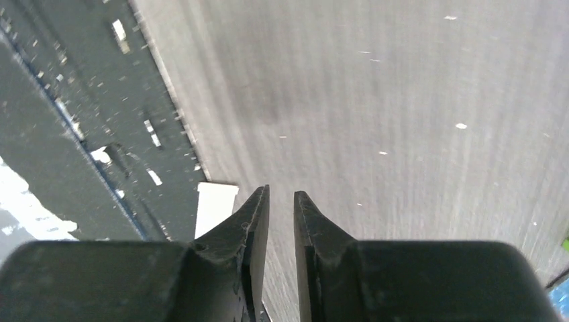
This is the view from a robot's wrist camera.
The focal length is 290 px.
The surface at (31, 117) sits 160 mm from the camera.
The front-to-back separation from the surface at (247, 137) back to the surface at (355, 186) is 37 mm.
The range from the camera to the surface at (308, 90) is 182 mm.
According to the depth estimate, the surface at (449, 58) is 186 mm from the camera.
